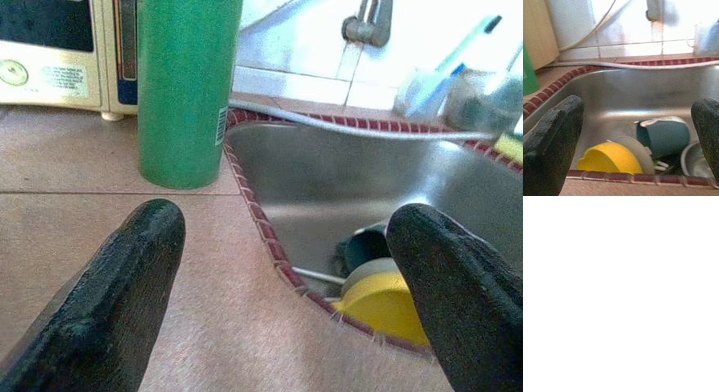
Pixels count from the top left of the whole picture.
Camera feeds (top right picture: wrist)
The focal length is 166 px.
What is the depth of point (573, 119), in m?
0.081
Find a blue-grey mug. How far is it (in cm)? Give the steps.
Pixel: (664, 135)
Edges: (660, 118), (666, 156)
Size in the image = √((666 − 660)² + (156 − 118)²) = 38 px
Physical size ≈ 7.2 cm
Distance = focal length × physical size / size in the image = 166 × 7.2 / 38 = 31.5 cm
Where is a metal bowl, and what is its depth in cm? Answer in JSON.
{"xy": [693, 157], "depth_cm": 30.7}
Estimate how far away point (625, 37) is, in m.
0.464
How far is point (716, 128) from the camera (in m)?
0.076
